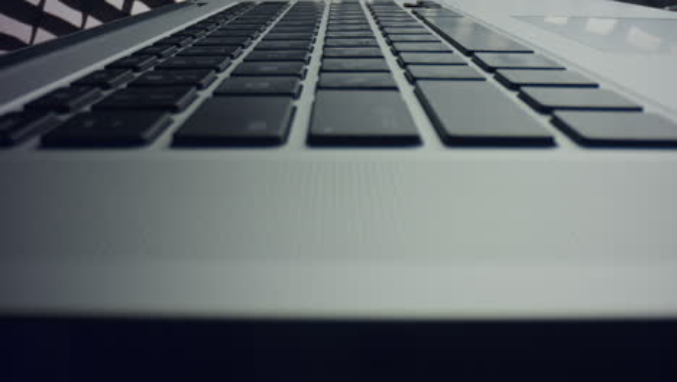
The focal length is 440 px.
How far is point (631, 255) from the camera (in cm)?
4.3
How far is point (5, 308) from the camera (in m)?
0.038
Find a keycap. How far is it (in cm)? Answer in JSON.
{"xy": [479, 115], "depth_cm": 6.6}
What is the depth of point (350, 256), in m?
0.044
